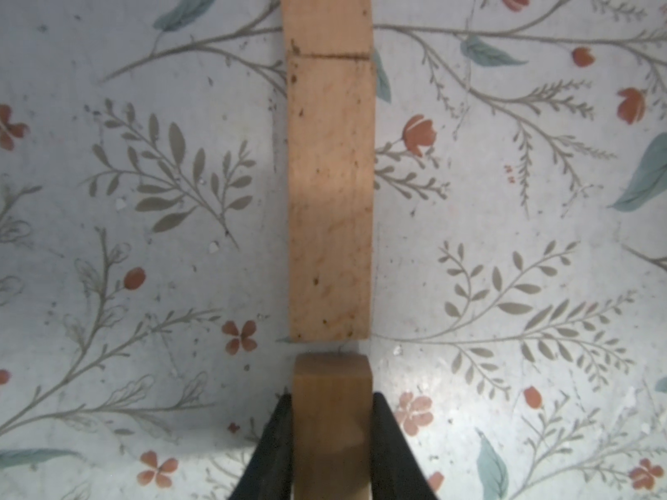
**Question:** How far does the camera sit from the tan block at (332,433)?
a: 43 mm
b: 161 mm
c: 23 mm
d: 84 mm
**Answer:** d

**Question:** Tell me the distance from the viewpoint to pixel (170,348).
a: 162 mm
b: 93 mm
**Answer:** b

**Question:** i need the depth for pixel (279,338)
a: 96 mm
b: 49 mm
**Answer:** a

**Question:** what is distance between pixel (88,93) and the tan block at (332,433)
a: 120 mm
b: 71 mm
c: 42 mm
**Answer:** a

